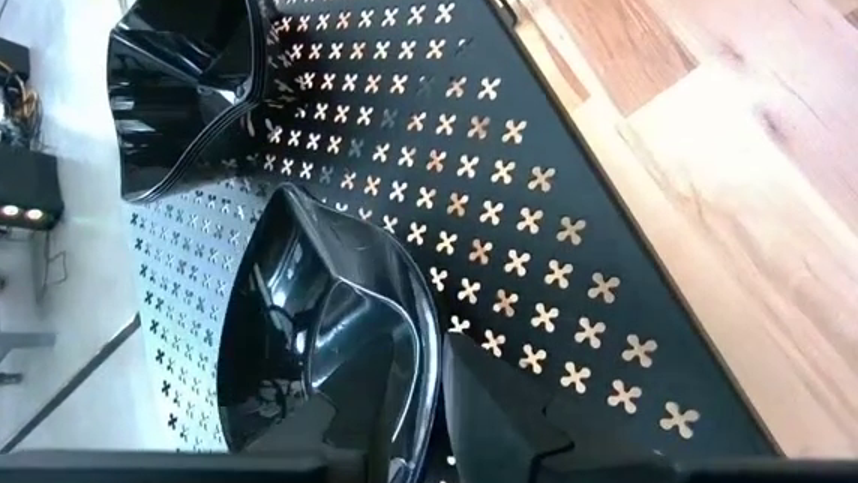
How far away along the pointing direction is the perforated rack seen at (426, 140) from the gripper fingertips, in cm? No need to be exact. 6
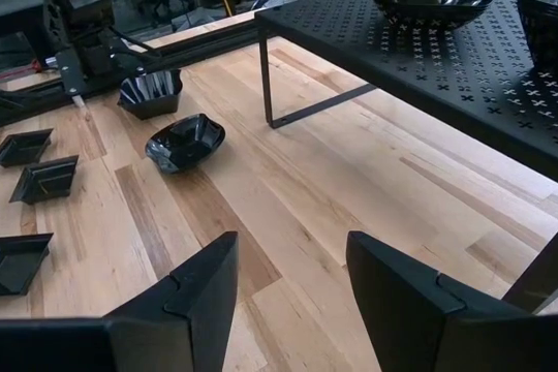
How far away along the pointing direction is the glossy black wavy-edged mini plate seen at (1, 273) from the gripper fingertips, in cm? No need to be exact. 15
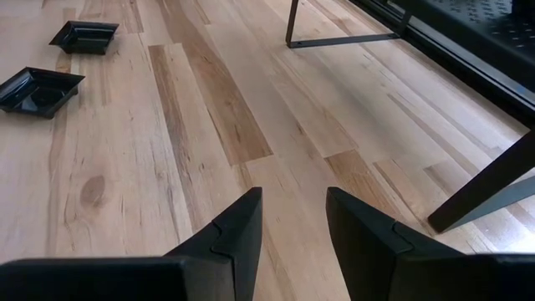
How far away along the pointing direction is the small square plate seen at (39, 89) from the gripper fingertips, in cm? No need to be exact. 18
